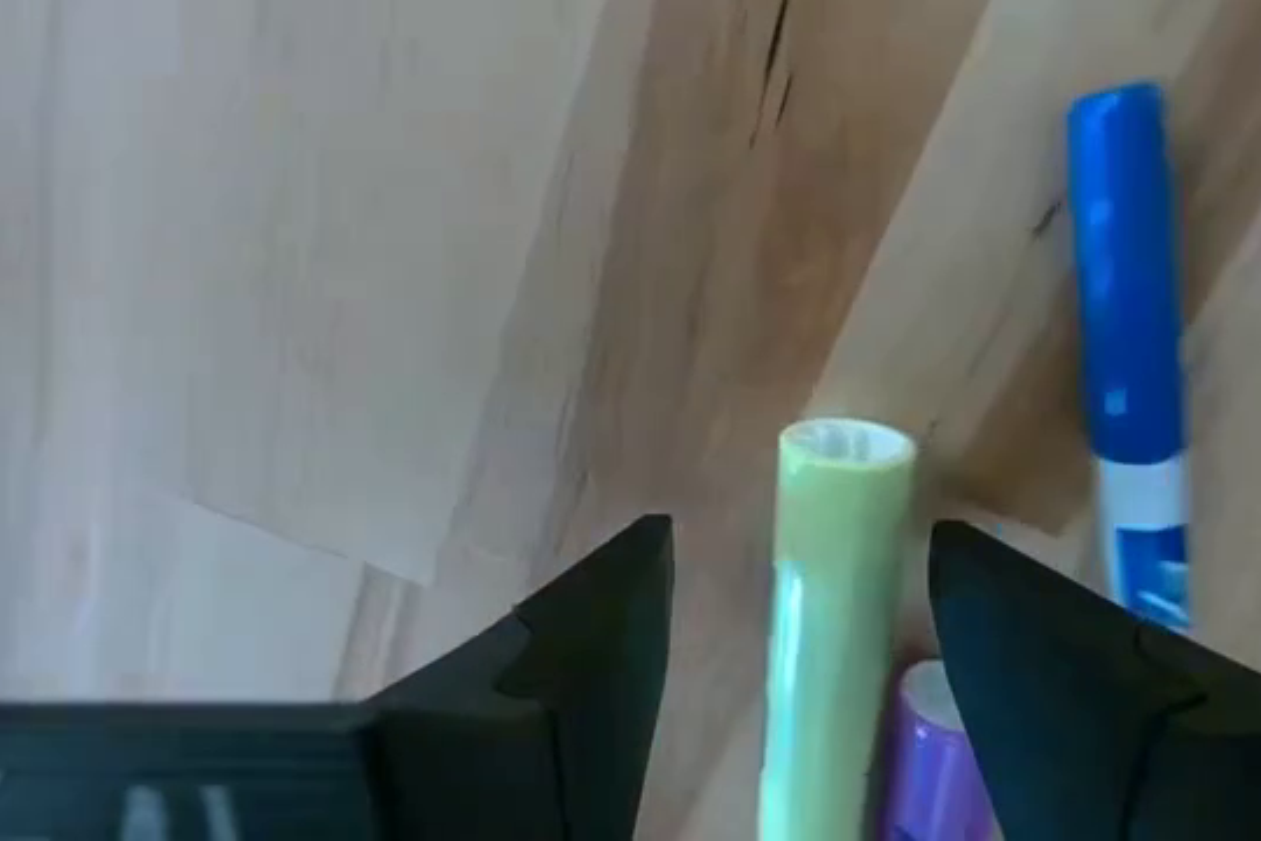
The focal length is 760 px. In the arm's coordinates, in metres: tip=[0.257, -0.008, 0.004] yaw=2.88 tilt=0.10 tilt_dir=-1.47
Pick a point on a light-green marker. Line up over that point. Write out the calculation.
Light-green marker: pixel (816, 613)
Going straight down, the gripper lands at: (815, 560)
Gap right in the image ≈ -0.001 m
Gap up in the image ≈ -0.005 m
Image right, in the arm's axes = (cos(yaw), sin(yaw)) = (cos(2.88), sin(2.88)) = (-0.966, 0.259)
Image up, in the arm's axes = (-sin(yaw), cos(yaw)) = (-0.259, -0.966)
Move = gap right × image right + gap up × image up = -0.001 × (-0.966, 0.259) + (-0.005) × (-0.259, -0.966) = (0.002, 0.005) m
New position = tip + move = (0.257, -0.008) + (0.002, 0.005) = (0.259, -0.003) m
Distance to move = √(0.002² + 0.005²) = 0.005 m
Lined up before the move (within 0.02 m)? 0.005 < 0.02, so yes
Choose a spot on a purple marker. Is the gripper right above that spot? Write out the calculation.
Purple marker: pixel (928, 753)
Going straight down, the gripper lands at: (815, 560)
Gap right in the image ≈ 0.018 m
Gap up in the image ≈ -0.031 m
Image right, in the arm's axes = (cos(yaw), sin(yaw)) = (cos(2.88), sin(2.88)) = (-0.966, 0.259)
Image up, in the arm's axes = (-sin(yaw), cos(yaw)) = (-0.259, -0.966)
Move = gap right × image right + gap up × image up = 0.018 × (-0.966, 0.259) + (-0.031) × (-0.259, -0.966) = (-0.009, 0.035) m
New position = tip + move = (0.257, -0.008) + (-0.009, 0.035) = (0.248, 0.027) m
Distance to move = √((-0.009)² + 0.035²) = 0.036 m
Lined up (within 0.02 m)? 0.036 ≥ 0.02, so no
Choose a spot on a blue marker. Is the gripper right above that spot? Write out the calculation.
Blue marker: pixel (1126, 351)
Going straight down, the gripper lands at: (815, 560)
Gap right in the image ≈ 0.037 m
Gap up in the image ≈ 0.031 m
Image right, in the arm's axes = (cos(yaw), sin(yaw)) = (cos(2.88), sin(2.88)) = (-0.966, 0.259)
Image up, in the arm's axes = (-sin(yaw), cos(yaw)) = (-0.259, -0.966)
Move = gap right × image right + gap up × image up = 0.037 × (-0.966, 0.259) + 0.031 × (-0.259, -0.966) = (-0.044, -0.020) m
New position = tip + move = (0.257, -0.008) + (-0.044, -0.020) = (0.213, -0.028) m
Distance to move = √((-0.044)² + (-0.020)²) = 0.048 m
Lined up (within 0.02 m)? 0.048 ≥ 0.02, so no
